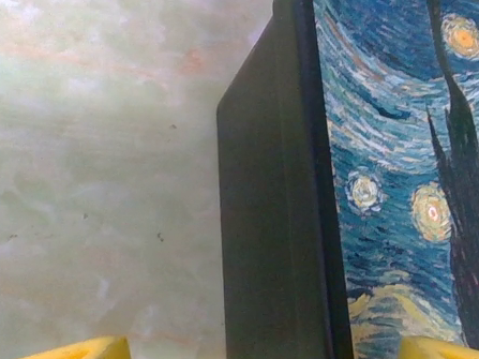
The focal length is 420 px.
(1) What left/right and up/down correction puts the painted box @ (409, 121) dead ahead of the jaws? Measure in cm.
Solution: right 4 and up 4
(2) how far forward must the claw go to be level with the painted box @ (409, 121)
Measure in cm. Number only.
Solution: 4
